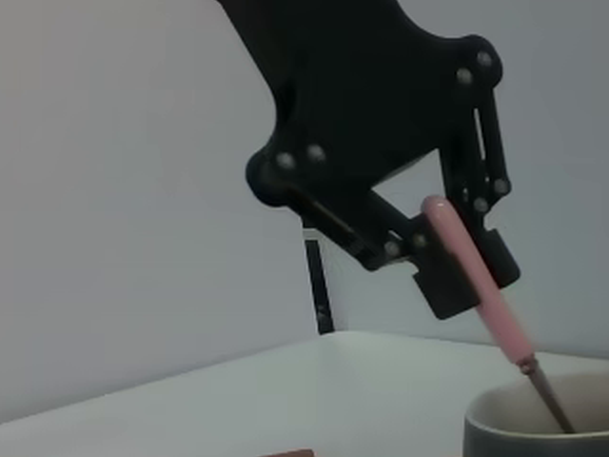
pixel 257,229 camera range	999 millimetres
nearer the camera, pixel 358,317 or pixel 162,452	pixel 162,452
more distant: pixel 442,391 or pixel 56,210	pixel 56,210
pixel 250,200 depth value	995 millimetres
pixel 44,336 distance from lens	913 millimetres
